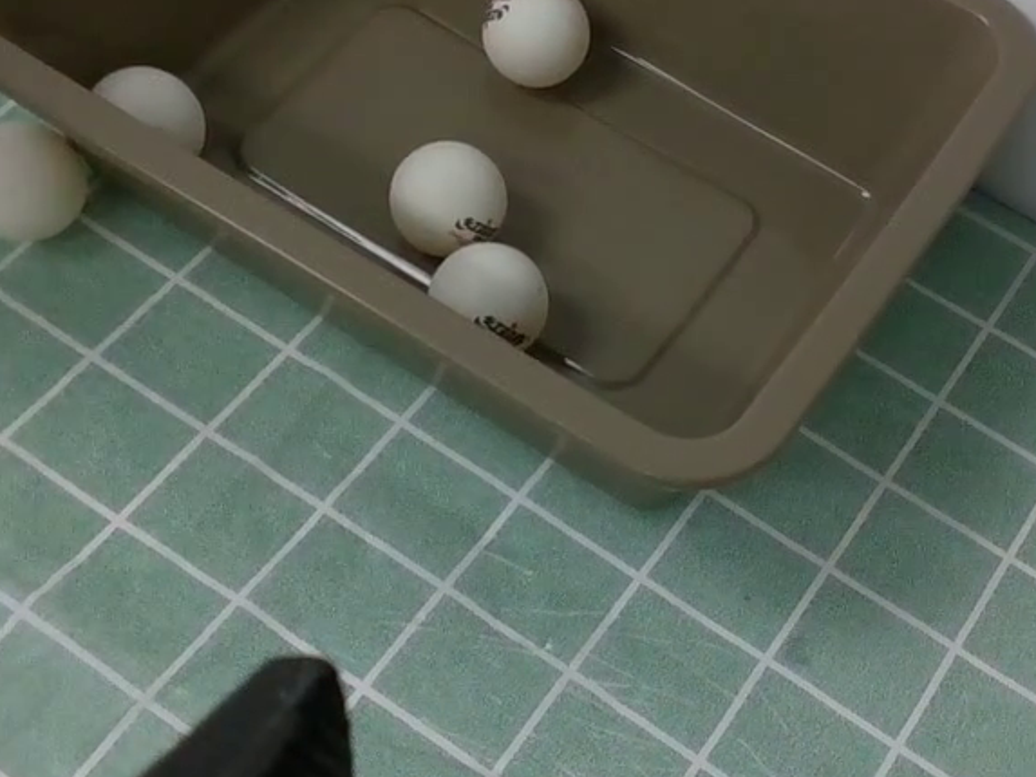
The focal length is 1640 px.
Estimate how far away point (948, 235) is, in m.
0.619
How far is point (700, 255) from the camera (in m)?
0.595
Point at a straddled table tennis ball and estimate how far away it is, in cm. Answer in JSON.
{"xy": [449, 196], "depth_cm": 56.1}
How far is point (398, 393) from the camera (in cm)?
55.0
